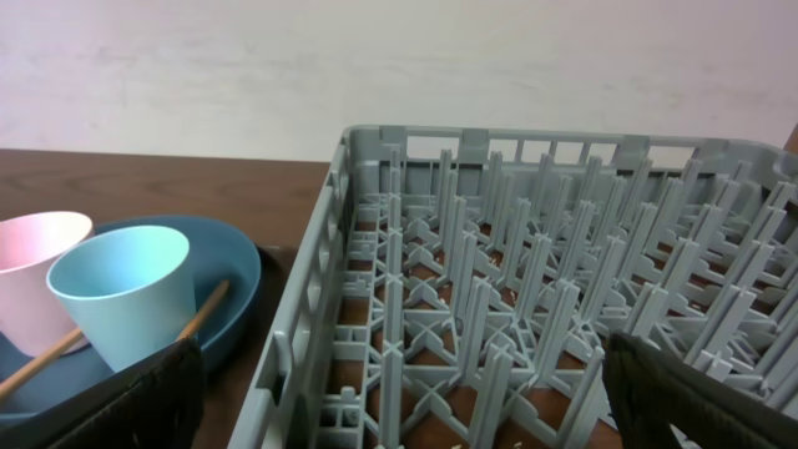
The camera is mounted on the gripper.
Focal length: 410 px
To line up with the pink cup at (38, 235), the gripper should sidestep left.
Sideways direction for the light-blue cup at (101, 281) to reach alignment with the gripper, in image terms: right.
